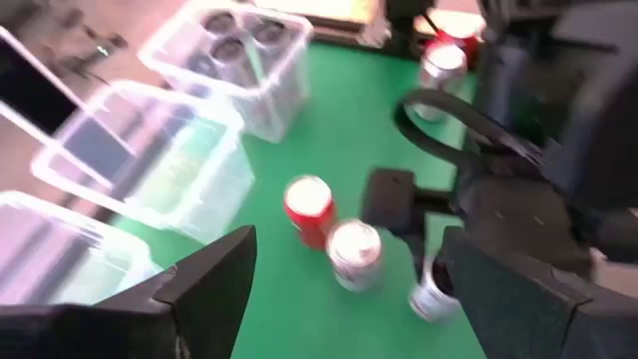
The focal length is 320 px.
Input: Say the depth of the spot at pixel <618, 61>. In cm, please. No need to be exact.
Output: around 11cm
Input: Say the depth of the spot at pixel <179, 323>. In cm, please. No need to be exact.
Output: around 6cm
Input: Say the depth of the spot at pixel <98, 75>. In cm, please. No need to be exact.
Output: around 216cm
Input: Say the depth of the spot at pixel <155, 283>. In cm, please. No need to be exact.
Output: around 7cm
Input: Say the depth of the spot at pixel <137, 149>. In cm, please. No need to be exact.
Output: around 58cm
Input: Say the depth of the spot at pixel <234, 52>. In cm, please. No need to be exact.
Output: around 51cm
